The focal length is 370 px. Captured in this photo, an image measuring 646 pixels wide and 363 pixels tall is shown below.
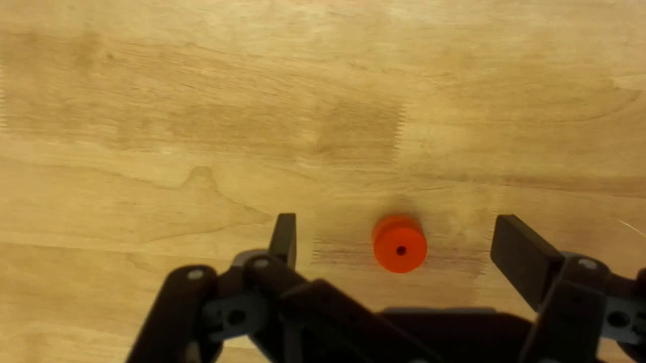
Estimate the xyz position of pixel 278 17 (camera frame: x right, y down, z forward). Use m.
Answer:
(-0.029, -0.106, 0.237)

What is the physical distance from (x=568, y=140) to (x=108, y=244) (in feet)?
1.113

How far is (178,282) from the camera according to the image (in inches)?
4.06

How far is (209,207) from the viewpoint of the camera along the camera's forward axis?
0.267 meters

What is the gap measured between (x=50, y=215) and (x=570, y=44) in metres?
0.379

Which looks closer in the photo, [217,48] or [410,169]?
[217,48]

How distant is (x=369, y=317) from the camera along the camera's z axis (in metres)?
0.085

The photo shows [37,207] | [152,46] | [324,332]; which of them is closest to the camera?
[324,332]

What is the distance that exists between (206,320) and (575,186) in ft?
0.902

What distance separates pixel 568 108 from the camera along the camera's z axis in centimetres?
25.4

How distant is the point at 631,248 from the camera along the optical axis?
0.283 meters

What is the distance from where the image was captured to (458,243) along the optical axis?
0.914 ft

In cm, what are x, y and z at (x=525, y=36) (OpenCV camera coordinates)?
(13.1, -9.6, 24.2)

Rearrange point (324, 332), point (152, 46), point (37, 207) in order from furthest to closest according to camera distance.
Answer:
1. point (37, 207)
2. point (152, 46)
3. point (324, 332)

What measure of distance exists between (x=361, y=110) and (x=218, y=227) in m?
0.133

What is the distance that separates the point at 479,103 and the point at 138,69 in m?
0.229

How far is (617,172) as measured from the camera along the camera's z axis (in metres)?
0.267

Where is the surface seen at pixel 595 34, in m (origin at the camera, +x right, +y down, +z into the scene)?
(0.177, -0.097, 0.242)

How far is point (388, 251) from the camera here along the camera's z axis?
0.258 m

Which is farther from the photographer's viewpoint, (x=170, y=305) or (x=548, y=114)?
(x=548, y=114)

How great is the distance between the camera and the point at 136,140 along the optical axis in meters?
0.255

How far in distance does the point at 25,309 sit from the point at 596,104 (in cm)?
44.8

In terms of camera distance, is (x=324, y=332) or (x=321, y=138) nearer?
(x=324, y=332)
